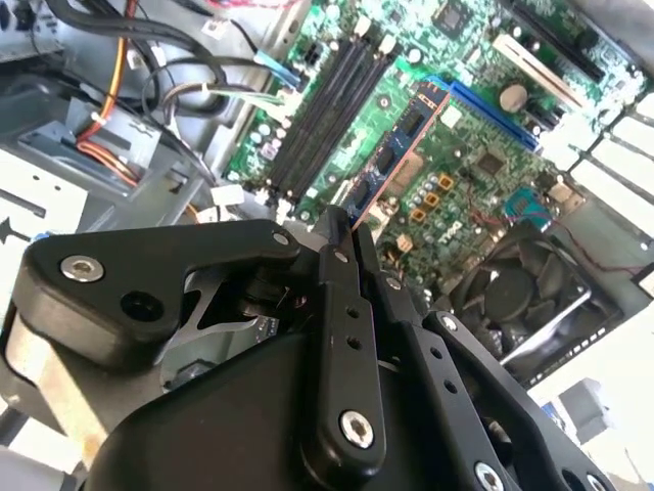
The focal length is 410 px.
| nearer of the surface at 496,384 and the surface at 597,363 | the surface at 496,384 |
| Euclidean distance the surface at 550,132 to the surface at 597,363 | 0.180m |
| range the surface at 232,234 to the surface at 496,384 | 0.074m |
| farther object (the surface at 344,387 | the surface at 550,132) | the surface at 550,132 |
| the surface at 364,403 depth estimate | 0.067m |
| lens-to-surface at 232,234 distance | 0.101m |
| measured depth of the surface at 407,71 | 0.301m |
| the surface at 344,387 to the surface at 407,71 straight line | 0.284m |
